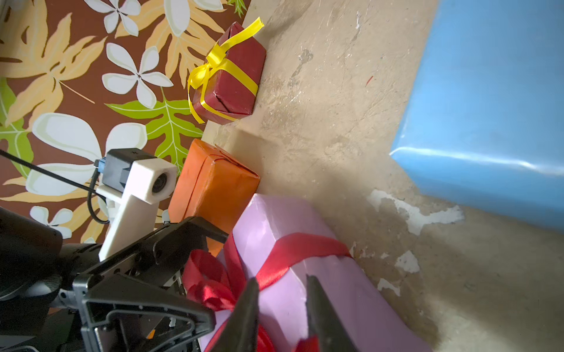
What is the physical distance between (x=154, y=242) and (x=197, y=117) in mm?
309

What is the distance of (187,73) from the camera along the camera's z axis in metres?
0.570

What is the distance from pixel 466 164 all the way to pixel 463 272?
3.40 inches

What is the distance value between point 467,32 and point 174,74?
63.5 cm

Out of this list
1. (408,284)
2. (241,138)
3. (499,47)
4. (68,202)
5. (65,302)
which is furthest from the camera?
(68,202)

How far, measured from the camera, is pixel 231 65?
0.338 metres

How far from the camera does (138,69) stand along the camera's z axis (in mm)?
503

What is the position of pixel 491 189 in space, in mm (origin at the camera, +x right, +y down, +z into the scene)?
(85, 5, 79)

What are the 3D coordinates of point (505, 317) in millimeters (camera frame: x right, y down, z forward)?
(120, 71, 106)

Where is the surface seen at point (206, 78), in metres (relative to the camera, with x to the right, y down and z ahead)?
(-0.141, -0.172, 0.374)

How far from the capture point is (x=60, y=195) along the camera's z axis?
0.477 m

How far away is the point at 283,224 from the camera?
0.145m

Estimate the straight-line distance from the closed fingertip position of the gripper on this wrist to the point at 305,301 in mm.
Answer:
19

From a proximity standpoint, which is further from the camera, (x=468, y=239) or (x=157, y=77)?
(x=157, y=77)

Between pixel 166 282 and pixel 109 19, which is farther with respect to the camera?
pixel 109 19

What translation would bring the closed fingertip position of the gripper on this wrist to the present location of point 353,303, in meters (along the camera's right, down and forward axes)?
(0.041, 0.018, 0.017)

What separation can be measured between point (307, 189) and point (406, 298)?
0.126 m

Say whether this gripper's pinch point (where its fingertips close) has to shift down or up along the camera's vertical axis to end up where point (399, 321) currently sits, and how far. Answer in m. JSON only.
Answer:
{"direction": "down", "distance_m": 0.037}

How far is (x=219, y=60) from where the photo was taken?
1.074ft

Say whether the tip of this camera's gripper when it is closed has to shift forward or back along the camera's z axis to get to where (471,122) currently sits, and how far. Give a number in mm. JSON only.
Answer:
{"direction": "back", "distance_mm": 21}

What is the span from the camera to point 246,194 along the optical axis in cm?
29.5

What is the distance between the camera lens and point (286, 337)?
0.106m

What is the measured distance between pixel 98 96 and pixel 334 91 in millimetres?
559

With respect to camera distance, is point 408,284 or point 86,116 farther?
point 86,116

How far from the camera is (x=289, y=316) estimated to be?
0.108 metres

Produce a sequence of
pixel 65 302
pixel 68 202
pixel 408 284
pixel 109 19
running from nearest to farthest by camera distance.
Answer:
1. pixel 408 284
2. pixel 65 302
3. pixel 109 19
4. pixel 68 202

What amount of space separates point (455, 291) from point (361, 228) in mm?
67
